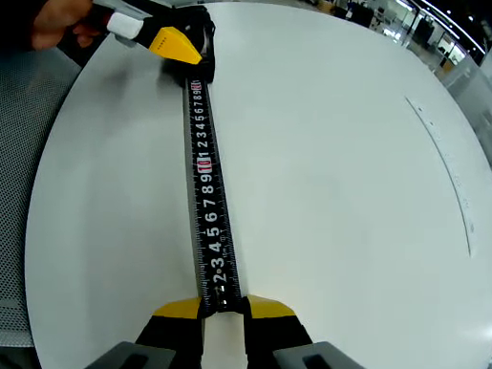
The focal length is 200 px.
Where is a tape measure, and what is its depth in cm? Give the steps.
Pixel: (213, 240)
Endpoints: (191, 197), (225, 193)
Span in pixels = √((225 - 191)² + (197 - 193)²) = 34 px
Physical span ≈ 2.2 cm
Depth = focal length · physical span / span in pixels = 200 · 2.2 / 34 = 12.9 cm
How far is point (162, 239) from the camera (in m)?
0.142
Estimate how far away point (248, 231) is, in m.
0.143
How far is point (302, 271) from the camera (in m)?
0.131
